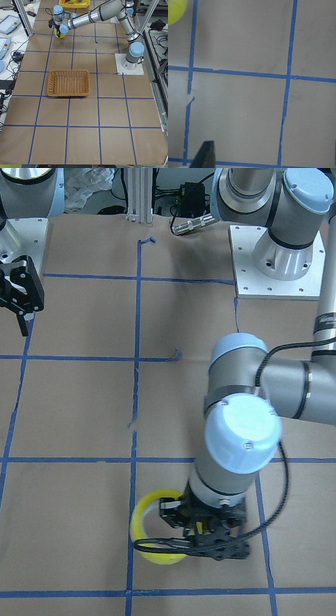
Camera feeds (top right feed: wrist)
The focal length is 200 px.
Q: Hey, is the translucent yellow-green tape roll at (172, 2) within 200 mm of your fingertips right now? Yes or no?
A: No.
